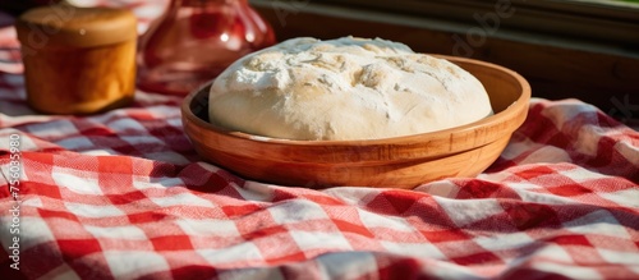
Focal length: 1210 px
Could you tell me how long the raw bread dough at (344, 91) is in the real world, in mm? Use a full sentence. End to end, the raw bread dough at (344, 91) spans about 216 mm.
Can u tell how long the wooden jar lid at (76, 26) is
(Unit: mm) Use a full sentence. The length of the wooden jar lid at (76, 26) is about 114 mm.
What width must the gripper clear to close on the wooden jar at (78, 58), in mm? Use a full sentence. The real-world width of the wooden jar at (78, 58) is close to 102 mm.
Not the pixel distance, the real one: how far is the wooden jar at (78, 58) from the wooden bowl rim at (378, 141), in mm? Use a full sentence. distance from the wooden jar at (78, 58) to the wooden bowl rim at (378, 141) is roughly 377 mm
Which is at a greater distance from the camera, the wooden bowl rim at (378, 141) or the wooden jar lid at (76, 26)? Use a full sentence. Ranking the wooden bowl rim at (378, 141) and the wooden jar lid at (76, 26) by depth, the farther comes out as the wooden jar lid.
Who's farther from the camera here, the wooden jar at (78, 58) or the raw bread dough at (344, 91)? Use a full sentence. Between the wooden jar at (78, 58) and the raw bread dough at (344, 91), the one lying at greater depth is the wooden jar.
